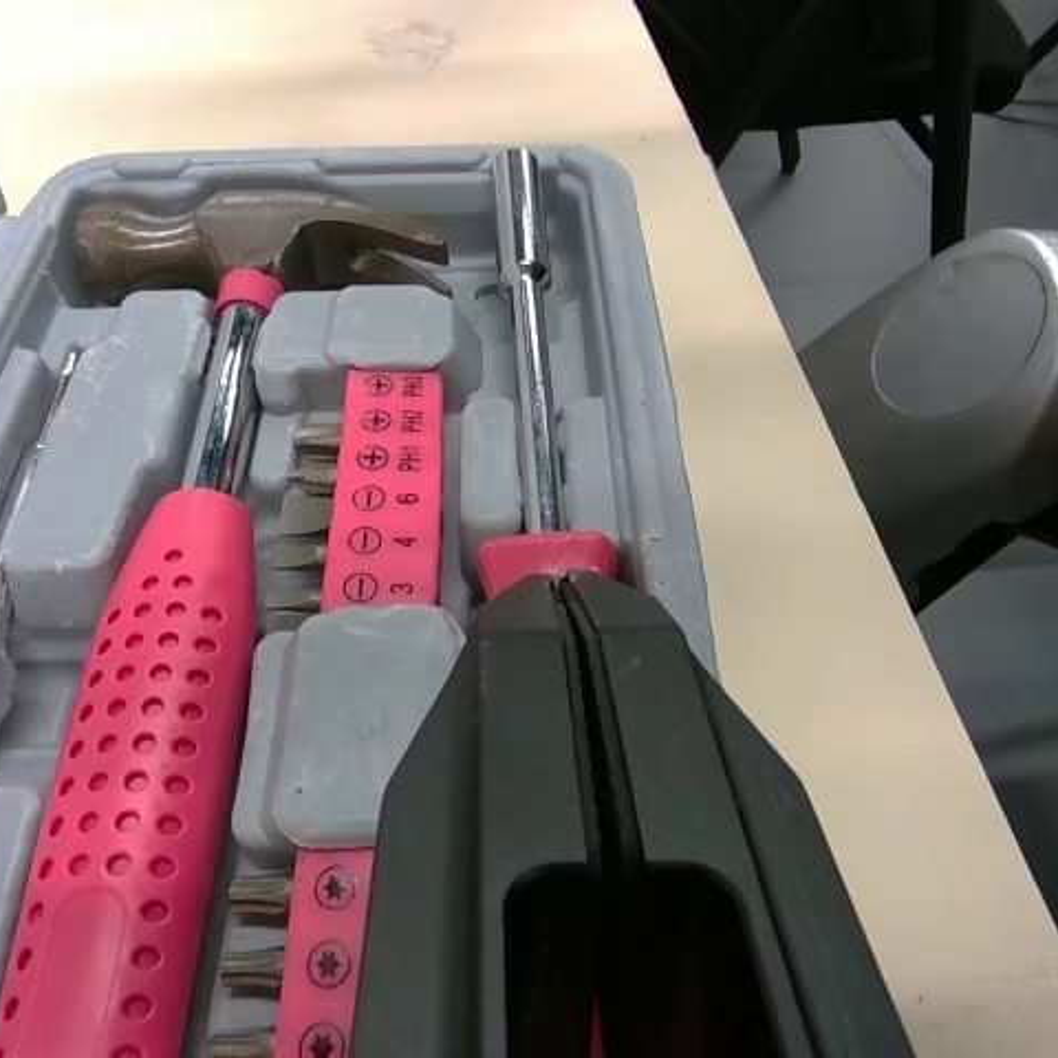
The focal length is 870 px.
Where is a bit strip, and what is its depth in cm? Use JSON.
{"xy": [382, 483], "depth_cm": 12.0}
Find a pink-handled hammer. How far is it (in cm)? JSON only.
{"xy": [153, 750], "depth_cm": 9.9}
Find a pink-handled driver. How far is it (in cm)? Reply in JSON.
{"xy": [523, 331], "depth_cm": 14.0}
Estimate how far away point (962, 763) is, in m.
0.111
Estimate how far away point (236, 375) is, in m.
0.138
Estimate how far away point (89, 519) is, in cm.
12.0
